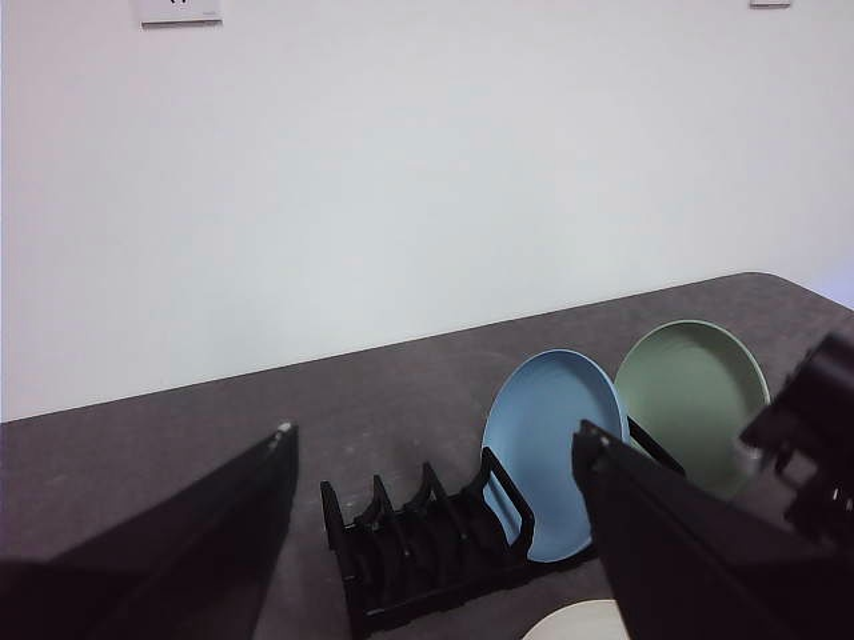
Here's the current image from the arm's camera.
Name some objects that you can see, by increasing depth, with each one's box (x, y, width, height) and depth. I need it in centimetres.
1. black dish rack: [320, 420, 365, 220]; 57.4 cm
2. blue plate: [483, 349, 145, 214]; 64.1 cm
3. green plate: [615, 320, 155, 179]; 65.3 cm

